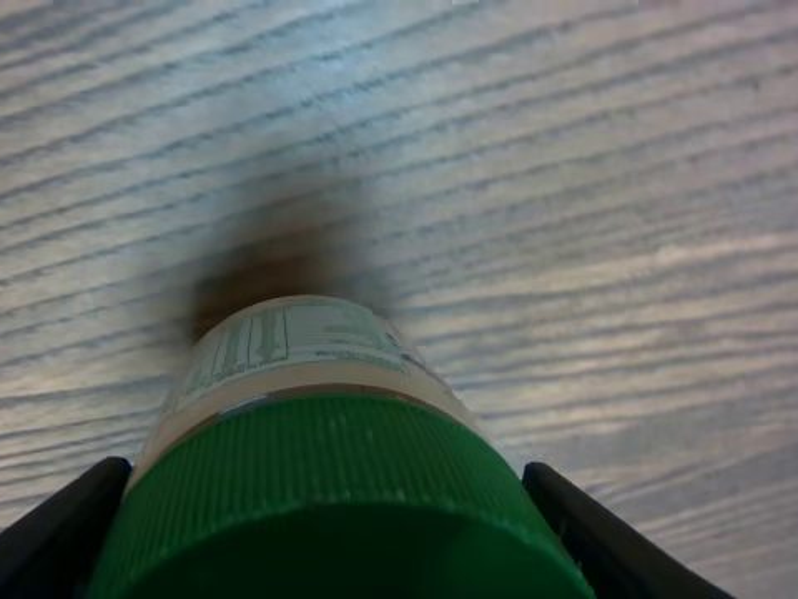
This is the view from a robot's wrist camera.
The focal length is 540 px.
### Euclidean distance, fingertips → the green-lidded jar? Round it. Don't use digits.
Four centimetres

